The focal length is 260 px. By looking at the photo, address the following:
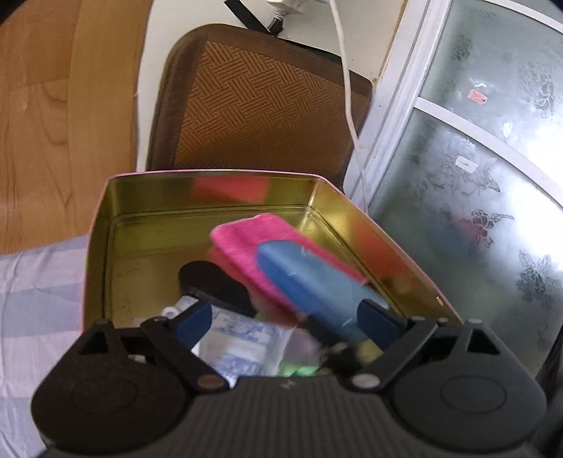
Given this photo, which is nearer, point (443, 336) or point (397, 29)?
point (443, 336)

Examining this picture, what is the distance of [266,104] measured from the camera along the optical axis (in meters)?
0.31

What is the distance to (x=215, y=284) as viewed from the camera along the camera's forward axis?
230 mm

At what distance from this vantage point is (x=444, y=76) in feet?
1.06

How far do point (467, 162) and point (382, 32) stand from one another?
0.890ft

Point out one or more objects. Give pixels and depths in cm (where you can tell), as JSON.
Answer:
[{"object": "pink cloth", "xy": [246, 240], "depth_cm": 27.7}, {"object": "brown woven cushion", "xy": [260, 102], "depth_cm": 30.2}, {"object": "open gold-lined tin", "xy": [148, 197], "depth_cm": 26.5}, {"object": "clear printed packet", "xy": [243, 338]}, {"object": "white cable", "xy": [347, 85]}, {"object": "purple-and-white bedsheet", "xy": [32, 282]}]

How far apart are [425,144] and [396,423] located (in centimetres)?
45.4

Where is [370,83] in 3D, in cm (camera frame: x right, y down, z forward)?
(14.3, -27.9, 38.8)

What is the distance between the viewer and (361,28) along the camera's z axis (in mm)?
312

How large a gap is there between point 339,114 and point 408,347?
0.40m

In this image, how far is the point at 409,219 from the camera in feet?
1.44

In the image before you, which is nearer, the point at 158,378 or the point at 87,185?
the point at 158,378

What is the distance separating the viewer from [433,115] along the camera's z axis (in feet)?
1.19

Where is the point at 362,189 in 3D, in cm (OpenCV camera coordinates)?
(13.9, -9.8, 48.0)

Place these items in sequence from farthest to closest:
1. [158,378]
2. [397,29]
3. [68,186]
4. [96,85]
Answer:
[397,29], [68,186], [96,85], [158,378]

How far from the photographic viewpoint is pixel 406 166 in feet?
1.40

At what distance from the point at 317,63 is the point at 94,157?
326 mm

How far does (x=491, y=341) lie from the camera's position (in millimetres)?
68
